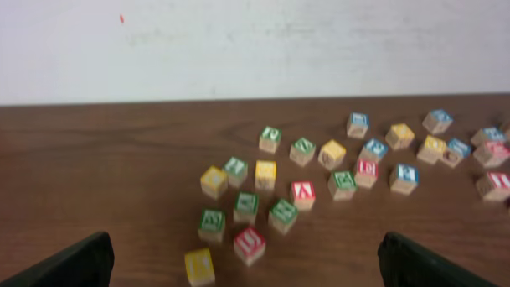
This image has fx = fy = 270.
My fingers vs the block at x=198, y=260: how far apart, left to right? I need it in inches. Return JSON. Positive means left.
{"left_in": 2.1}
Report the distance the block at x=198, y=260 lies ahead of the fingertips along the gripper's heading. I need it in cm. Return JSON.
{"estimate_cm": 16.2}
